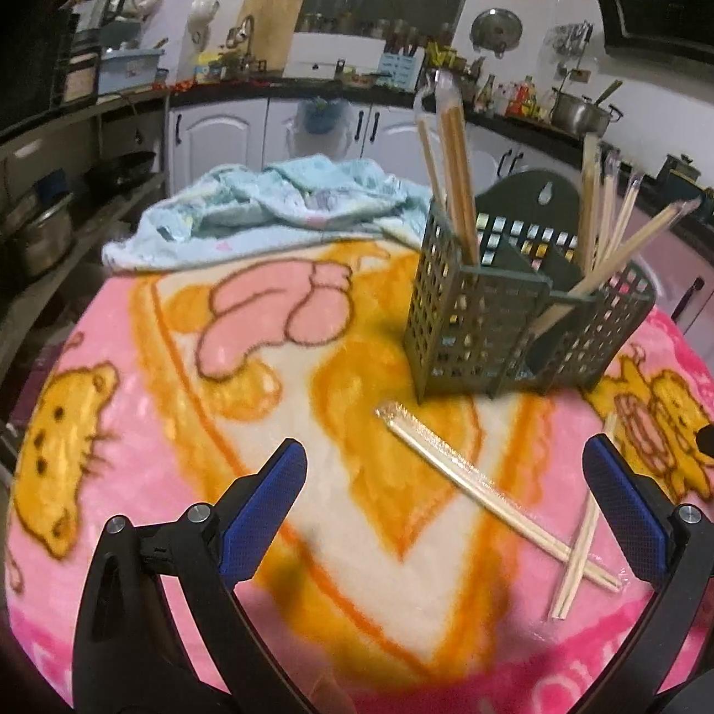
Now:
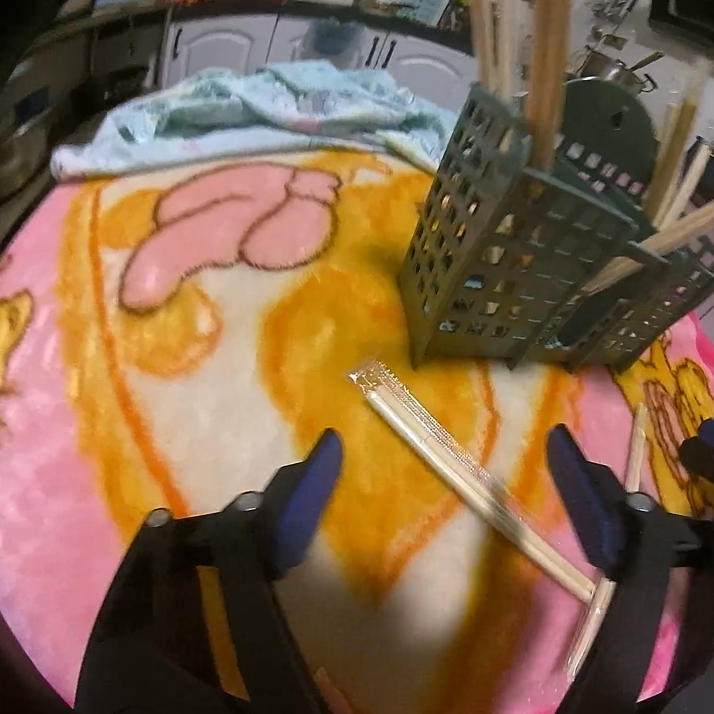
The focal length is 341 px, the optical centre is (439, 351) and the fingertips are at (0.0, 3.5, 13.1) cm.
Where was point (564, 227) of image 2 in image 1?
[499, 296]
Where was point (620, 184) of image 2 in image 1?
[559, 242]
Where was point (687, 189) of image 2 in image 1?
[619, 229]
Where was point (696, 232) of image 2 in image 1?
[614, 269]
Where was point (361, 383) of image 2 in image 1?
[383, 416]
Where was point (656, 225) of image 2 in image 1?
[586, 269]
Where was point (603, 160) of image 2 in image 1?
[541, 228]
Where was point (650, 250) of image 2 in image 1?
[577, 294]
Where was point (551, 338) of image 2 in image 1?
[517, 372]
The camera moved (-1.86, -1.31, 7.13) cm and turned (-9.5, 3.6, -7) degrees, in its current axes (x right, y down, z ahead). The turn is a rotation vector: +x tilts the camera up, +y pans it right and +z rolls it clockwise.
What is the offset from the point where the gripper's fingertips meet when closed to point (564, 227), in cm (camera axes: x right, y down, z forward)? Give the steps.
In image 1: (499, 296)
Lens distortion: too large to triangulate
Depth ≈ 11.5 cm
Right of the camera ≈ 4.6 cm
Down from the camera ≈ -4.6 cm
From the fingertips = (right, down, depth) - fingertips = (4.6, -4.6, 11.5) - (0.0, 3.5, 13.1) = (4.6, -8.1, -1.6) cm
If I closed now, would that point be between the fingertips? no
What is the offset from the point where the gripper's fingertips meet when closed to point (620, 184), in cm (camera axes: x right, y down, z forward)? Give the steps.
In image 1: (559, 242)
Lens distortion: too large to triangulate
Depth ≈ 17.7 cm
Right of the camera ≈ 11.6 cm
Down from the camera ≈ -10.7 cm
From the fingertips = (right, down, depth) - fingertips = (11.6, -10.7, 17.7) - (0.0, 3.5, 13.1) = (11.6, -14.2, 4.6) cm
If I closed now, would that point be between the fingertips? no
